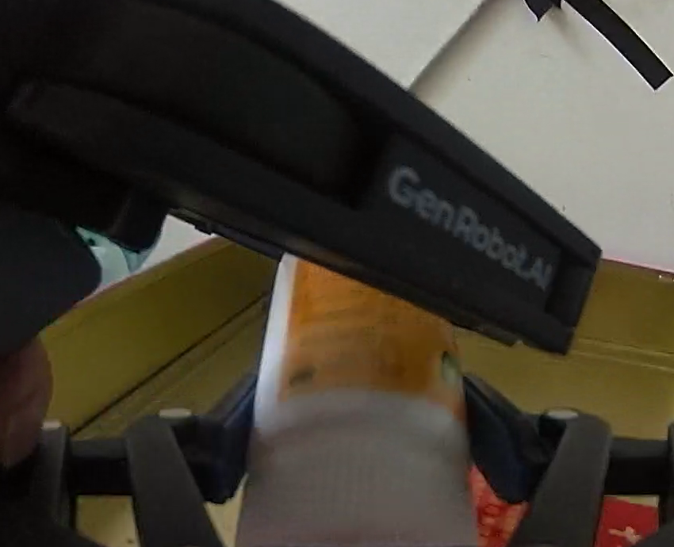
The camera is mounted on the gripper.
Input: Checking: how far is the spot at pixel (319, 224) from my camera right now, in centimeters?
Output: It's roughly 6.1 centimeters from the lens.
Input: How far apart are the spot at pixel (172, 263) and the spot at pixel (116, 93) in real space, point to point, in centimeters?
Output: approx 24.7 centimeters
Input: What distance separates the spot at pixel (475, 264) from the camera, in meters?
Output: 0.076 meters.
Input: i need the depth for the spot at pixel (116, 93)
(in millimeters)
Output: The spot at pixel (116, 93) sits about 50 millimeters away.
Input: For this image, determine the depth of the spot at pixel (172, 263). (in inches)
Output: Depth: 11.4 inches.
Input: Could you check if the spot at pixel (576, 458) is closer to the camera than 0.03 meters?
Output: No.
